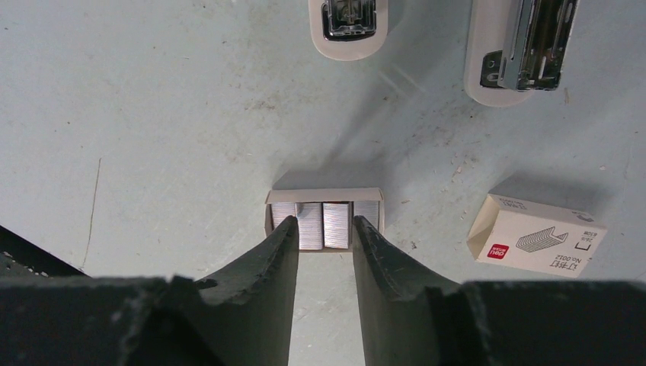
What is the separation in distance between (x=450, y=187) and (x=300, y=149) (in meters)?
0.076

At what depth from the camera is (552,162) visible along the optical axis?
0.511ft

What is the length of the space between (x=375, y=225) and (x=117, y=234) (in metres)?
0.139

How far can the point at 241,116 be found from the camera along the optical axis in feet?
0.486

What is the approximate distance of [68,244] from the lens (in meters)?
0.181

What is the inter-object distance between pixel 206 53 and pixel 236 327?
4.74 inches

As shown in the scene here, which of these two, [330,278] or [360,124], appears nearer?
[360,124]

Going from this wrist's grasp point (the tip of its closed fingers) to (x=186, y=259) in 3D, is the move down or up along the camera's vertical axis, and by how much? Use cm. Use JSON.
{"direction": "down", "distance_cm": 2.5}

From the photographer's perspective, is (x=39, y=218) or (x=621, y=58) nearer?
(x=621, y=58)

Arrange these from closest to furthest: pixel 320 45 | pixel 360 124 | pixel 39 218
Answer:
pixel 320 45 < pixel 360 124 < pixel 39 218

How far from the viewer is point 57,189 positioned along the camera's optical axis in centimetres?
16.6

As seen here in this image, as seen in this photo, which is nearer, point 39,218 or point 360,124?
point 360,124

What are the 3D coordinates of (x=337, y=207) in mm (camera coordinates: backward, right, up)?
(-149, 5, -11)

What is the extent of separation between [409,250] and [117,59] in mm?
166

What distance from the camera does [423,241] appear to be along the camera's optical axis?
0.176m

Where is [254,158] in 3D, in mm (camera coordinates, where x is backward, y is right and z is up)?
(-157, -34, 12)

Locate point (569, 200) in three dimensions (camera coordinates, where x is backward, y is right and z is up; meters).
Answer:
(-0.164, 0.123, -0.008)

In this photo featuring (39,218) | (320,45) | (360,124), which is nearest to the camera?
(320,45)

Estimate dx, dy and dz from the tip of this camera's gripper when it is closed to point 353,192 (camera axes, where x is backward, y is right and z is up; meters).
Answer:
(-0.008, 0.014, 0.014)

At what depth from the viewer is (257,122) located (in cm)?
14.9

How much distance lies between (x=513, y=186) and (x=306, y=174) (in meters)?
0.102

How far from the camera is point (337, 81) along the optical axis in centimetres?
14.1

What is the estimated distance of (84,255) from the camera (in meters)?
0.184

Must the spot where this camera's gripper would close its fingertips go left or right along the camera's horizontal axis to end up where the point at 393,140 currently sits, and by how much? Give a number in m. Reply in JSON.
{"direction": "right", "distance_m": 0.032}

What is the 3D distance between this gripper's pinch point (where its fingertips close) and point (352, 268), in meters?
0.049

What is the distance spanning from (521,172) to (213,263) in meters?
0.168

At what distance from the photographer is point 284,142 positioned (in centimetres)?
15.3
